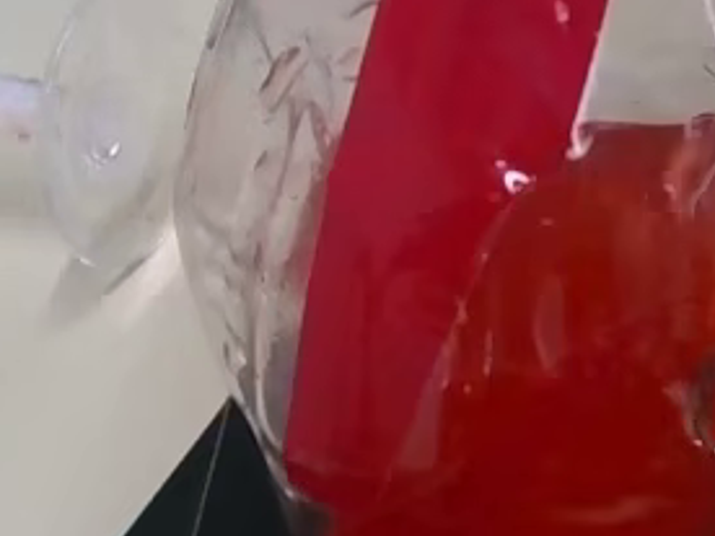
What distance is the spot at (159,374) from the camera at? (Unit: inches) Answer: 9.0 in.
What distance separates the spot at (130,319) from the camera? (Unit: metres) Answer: 0.244 m.
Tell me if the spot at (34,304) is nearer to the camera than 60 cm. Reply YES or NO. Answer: YES.
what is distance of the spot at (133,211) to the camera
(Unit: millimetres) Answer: 264 mm.
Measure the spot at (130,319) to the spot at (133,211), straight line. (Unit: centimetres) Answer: 3.3 cm.
